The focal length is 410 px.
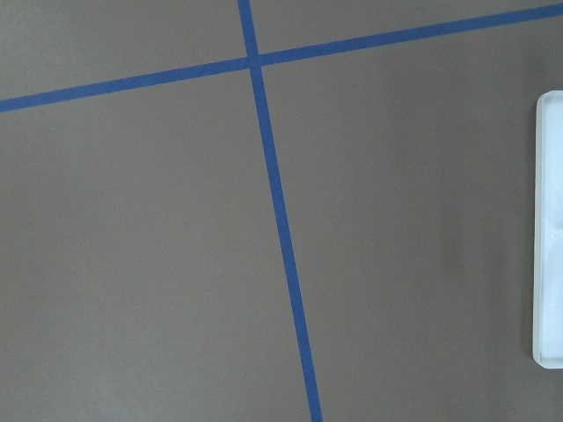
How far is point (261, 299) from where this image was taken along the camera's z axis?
0.362m

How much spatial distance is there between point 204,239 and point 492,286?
0.258 metres

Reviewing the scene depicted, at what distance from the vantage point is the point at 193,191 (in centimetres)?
35.7

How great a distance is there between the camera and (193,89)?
354mm

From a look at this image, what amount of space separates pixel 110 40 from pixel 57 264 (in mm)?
200

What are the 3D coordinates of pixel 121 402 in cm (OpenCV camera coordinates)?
(-14.3, 16.9, 36.5)

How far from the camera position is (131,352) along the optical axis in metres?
0.363

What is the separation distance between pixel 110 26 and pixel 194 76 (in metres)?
0.084

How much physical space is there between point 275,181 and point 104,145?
152 millimetres

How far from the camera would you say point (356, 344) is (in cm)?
36.5

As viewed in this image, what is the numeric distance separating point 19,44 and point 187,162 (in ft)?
0.578

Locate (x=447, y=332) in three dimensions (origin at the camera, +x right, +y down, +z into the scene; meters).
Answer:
(0.147, 0.107, 0.365)

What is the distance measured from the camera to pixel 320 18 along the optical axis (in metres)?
0.352

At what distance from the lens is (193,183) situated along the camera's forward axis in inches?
14.06

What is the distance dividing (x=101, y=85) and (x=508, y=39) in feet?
1.162

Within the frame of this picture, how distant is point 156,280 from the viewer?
36.0 centimetres

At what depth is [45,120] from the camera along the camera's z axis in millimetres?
354

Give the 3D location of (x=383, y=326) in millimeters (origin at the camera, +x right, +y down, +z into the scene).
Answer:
(91, 101, 364)
